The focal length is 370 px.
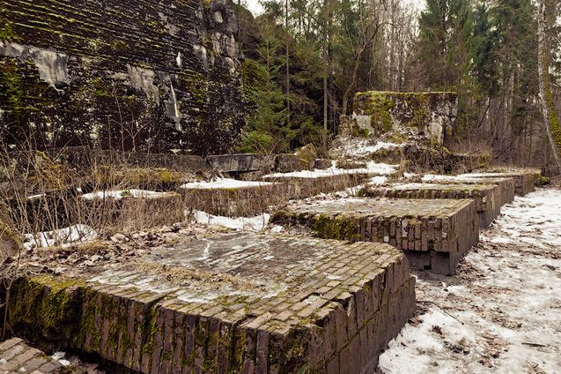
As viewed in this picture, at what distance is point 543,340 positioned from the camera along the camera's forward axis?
2.11m

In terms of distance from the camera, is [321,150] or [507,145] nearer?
[321,150]

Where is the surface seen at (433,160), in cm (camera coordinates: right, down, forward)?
(468, -81, 1130)

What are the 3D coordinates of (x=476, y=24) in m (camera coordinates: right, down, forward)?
(12.18, -10.11, 23.21)

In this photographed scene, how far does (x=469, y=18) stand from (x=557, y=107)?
6719 mm

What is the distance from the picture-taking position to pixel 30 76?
23.5 feet

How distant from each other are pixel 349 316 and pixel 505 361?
101 centimetres

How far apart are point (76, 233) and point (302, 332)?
3.46m

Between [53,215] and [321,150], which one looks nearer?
[53,215]

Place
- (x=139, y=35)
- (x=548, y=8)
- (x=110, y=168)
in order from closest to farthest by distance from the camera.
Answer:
(x=110, y=168), (x=139, y=35), (x=548, y=8)

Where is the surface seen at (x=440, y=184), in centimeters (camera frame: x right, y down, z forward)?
(267, -3, 615)

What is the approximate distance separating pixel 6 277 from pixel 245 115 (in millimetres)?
10390

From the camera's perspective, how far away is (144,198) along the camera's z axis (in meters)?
4.74

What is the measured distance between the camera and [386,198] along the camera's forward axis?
16.6ft

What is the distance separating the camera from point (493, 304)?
8.70ft

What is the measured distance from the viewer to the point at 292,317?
1428 mm

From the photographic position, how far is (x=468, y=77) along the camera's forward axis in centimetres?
2016

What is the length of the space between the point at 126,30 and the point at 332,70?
1070cm

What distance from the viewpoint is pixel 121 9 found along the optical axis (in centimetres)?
926

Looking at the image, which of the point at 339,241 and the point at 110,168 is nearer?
the point at 339,241

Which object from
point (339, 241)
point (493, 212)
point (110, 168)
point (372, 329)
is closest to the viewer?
point (372, 329)

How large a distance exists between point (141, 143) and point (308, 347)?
842 centimetres

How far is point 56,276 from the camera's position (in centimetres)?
216
